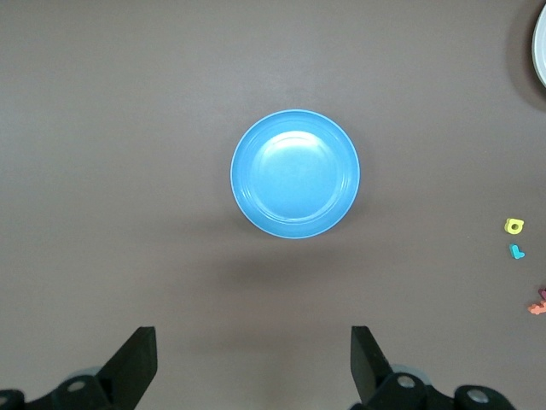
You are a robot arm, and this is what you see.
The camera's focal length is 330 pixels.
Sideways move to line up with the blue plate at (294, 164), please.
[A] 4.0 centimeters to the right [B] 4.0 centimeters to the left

[A]

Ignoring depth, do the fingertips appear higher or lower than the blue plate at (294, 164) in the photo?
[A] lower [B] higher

[A]

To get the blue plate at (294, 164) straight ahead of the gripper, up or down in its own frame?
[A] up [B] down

[A]

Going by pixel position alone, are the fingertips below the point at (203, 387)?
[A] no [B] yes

[A]

